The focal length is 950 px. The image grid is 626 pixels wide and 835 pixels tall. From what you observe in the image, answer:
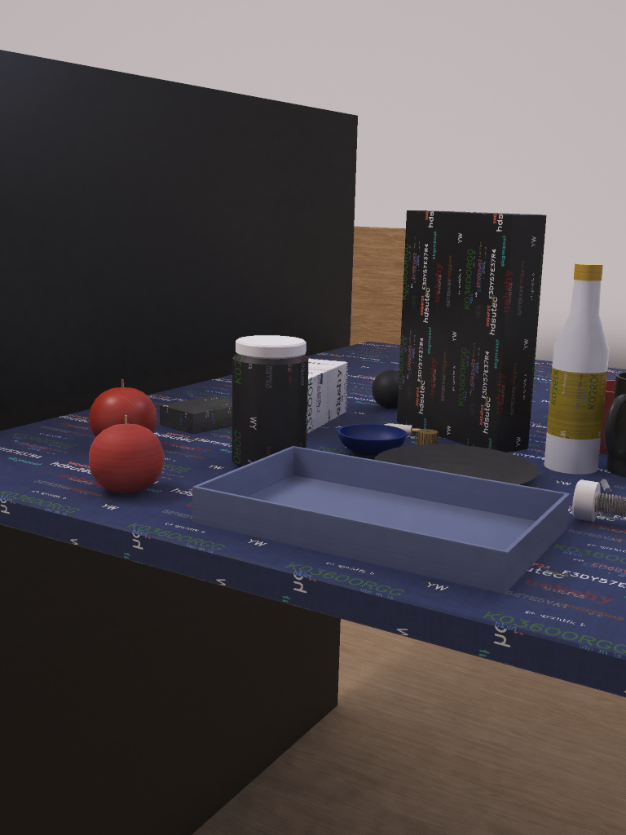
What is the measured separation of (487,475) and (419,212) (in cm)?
37.0

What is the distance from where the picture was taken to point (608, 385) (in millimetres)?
1210

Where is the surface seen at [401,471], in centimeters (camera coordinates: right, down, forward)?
(8.9, 5.5, 95.5)

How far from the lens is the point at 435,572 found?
2.487ft

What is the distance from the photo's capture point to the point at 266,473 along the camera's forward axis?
0.970 metres

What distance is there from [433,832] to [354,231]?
2.947 metres

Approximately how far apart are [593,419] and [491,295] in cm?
18.7

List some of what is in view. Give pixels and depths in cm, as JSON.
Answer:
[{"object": "gear", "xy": [427, 436], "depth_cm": 114.2}, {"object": "bottle", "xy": [579, 380], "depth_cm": 104.0}]

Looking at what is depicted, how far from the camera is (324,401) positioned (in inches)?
49.40

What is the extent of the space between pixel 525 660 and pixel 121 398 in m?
0.587

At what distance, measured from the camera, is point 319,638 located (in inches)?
83.63

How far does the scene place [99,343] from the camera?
139.1cm

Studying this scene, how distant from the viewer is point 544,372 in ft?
5.595

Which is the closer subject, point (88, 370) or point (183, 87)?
point (88, 370)

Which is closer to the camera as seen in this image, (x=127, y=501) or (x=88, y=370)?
(x=127, y=501)

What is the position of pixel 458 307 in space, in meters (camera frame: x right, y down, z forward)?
(0.178, -0.134, 1.163)

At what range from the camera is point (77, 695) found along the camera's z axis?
1455mm

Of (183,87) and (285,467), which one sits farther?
(183,87)
